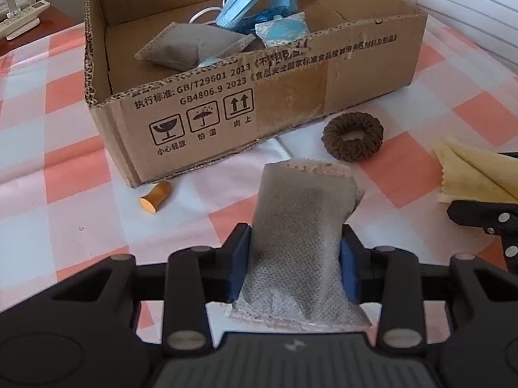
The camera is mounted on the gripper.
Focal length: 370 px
If the grey pouch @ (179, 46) were pushed sideways until it fit snugly against the brown scrunchie, which way would it travel in the photo, right or left?
right
To slide the brown scrunchie toward the grey pouch, which way should I push it, left or right, from the camera's view?
left
